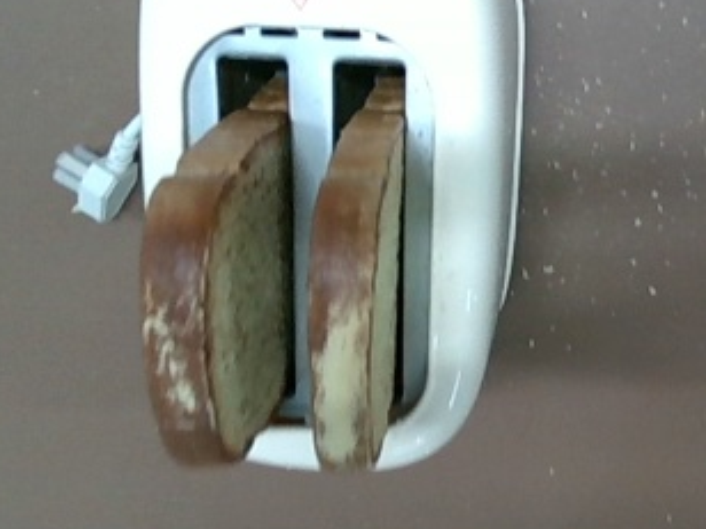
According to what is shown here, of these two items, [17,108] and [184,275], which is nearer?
[184,275]

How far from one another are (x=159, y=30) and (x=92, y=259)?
24.2 centimetres

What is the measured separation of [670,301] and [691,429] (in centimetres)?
7.9

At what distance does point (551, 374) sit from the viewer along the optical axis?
0.50m

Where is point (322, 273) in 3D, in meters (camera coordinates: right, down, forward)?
(-0.008, 0.002, 0.249)

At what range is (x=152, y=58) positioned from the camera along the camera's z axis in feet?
1.05

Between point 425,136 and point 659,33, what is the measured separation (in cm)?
19.0

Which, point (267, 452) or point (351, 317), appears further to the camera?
point (267, 452)

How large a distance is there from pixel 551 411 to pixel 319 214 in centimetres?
29.5

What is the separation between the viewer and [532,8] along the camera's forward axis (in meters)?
0.44

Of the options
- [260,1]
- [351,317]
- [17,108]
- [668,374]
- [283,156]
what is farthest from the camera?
[17,108]

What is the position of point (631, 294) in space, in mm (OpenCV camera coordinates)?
(153, 17, 472)

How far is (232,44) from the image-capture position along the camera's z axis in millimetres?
317

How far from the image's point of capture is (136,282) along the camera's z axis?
0.53 meters

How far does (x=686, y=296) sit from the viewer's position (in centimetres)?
46.6

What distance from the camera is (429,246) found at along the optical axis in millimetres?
319

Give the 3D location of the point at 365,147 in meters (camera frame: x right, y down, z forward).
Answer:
(0.005, -0.037, 0.279)

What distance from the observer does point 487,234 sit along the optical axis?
12.71 inches

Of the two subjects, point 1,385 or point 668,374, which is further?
point 1,385

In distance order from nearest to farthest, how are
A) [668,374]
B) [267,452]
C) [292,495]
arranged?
[267,452], [668,374], [292,495]

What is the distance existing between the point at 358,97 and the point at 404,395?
114 millimetres

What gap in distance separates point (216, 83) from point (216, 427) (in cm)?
12.2

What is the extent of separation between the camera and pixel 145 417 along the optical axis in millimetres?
556
